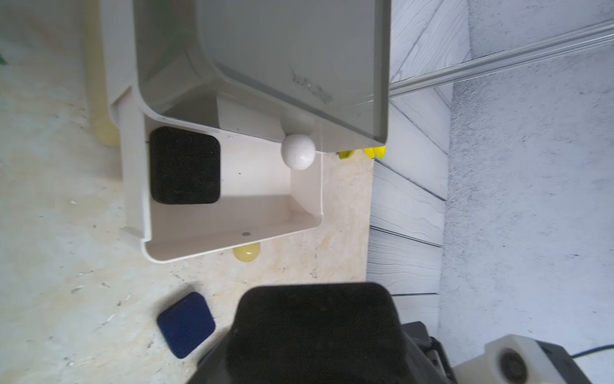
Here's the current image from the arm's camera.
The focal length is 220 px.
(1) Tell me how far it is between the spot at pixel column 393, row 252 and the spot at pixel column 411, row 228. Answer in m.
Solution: 0.090 m.
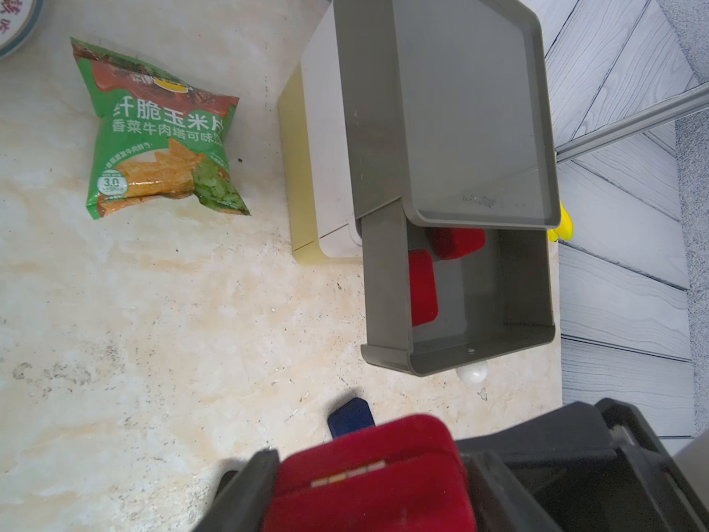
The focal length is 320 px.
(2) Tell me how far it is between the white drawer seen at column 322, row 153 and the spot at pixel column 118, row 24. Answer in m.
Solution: 0.223 m.
